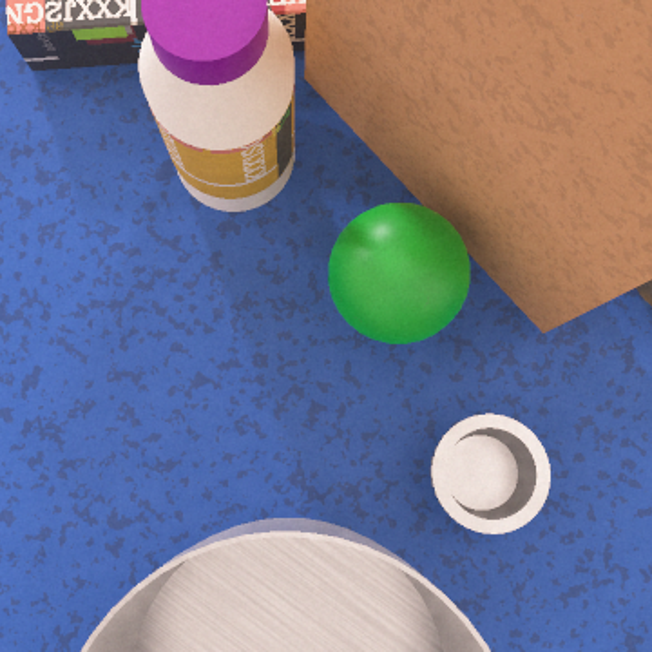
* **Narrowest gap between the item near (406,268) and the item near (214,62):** 2.9 cm
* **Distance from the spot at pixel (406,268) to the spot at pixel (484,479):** 8.1 cm
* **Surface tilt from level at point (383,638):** 0°
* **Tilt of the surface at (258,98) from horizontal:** 67°
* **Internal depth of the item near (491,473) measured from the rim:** 1.5 cm
